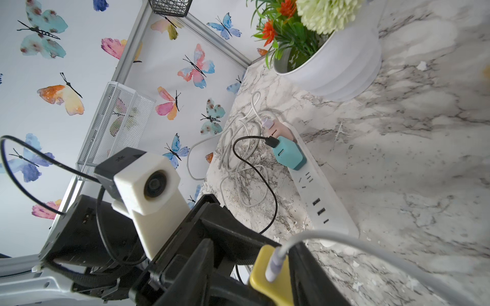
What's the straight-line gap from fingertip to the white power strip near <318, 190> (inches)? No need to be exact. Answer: 7 inches
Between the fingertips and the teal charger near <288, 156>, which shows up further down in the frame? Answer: the fingertips
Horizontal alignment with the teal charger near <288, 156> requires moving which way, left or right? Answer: right
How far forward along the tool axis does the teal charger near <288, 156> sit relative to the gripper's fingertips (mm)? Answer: 165 millimetres
